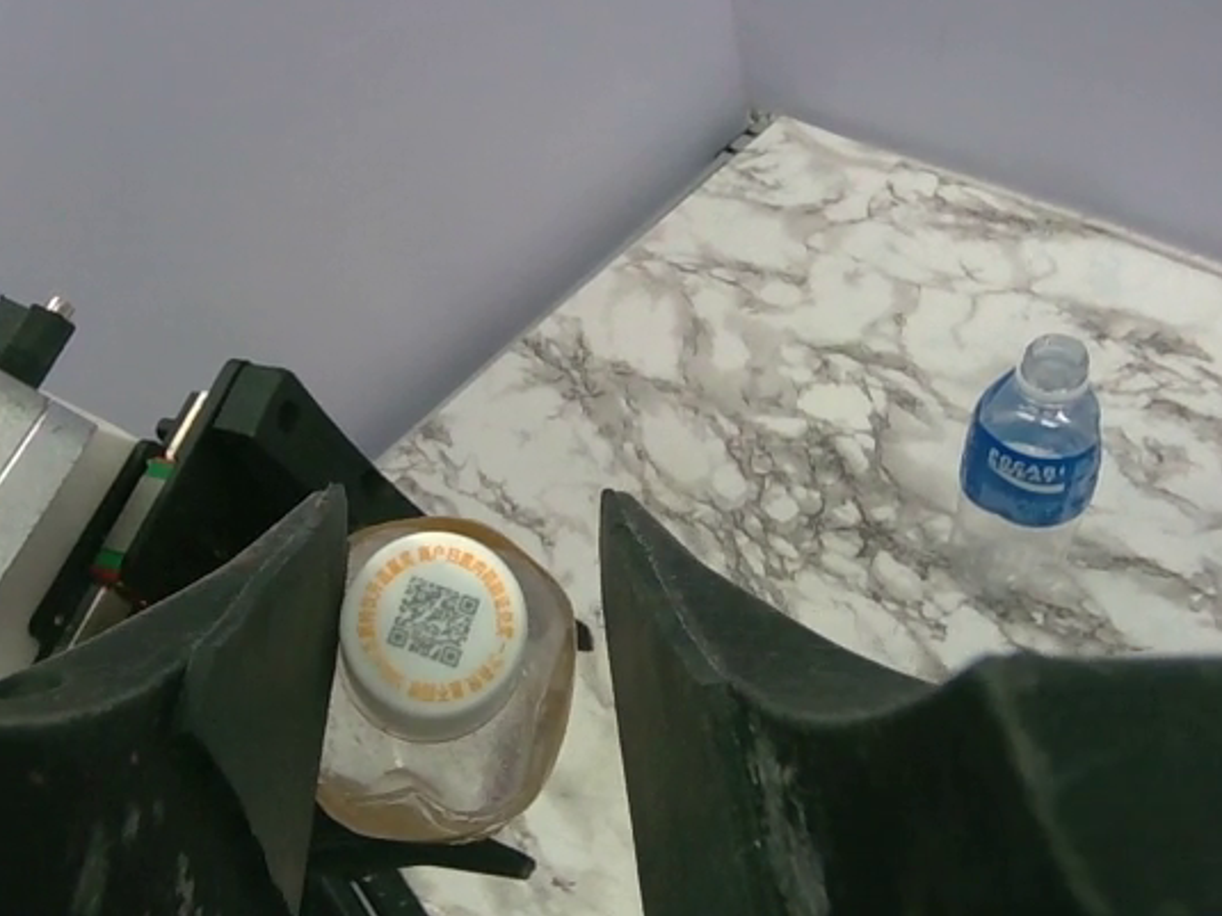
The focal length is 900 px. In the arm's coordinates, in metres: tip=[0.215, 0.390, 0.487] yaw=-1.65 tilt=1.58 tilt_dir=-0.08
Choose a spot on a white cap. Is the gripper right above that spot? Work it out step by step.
White cap: pixel (437, 620)
Spot straight below the gripper: (547, 626)
Offset right in the image ≈ -0.006 m
Offset up in the image ≈ -0.018 m
Image right, in the arm's axes = (cos(yaw), sin(yaw)) = (cos(-1.65), sin(-1.65)) = (-0.079, -0.997)
Image up, in the arm's axes = (-sin(yaw), cos(yaw)) = (0.997, -0.079)
Move = offset right × image right + offset up × image up = -0.006 × (-0.079, -0.997) + (-0.018) × (0.997, -0.079) = (-0.017, 0.007) m
New position = tip + move = (0.215, 0.390) + (-0.017, 0.007) = (0.198, 0.397) m
Distance to move = √((-0.017)² + 0.007²) = 0.018 m
Lined up (within 0.02 m)? 0.018 < 0.02, so yes
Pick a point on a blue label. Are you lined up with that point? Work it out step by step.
Blue label: pixel (1035, 492)
Spot straight below the gripper: (547, 626)
Offset right in the image ≈ 0.186 m
Offset up in the image ≈ 0.177 m
Image right, in the arm's axes = (cos(yaw), sin(yaw)) = (cos(-1.65), sin(-1.65)) = (-0.079, -0.997)
Image up, in the arm's axes = (-sin(yaw), cos(yaw)) = (0.997, -0.079)
Move = offset right × image right + offset up × image up = 0.186 × (-0.079, -0.997) + 0.177 × (0.997, -0.079) = (0.162, -0.199) m
New position = tip + move = (0.215, 0.390) + (0.162, -0.199) = (0.377, 0.191) m
Distance to move = √(0.162² + (-0.199)²) = 0.257 m
Lined up (within 0.02 m)? 0.257 ≥ 0.02, so no
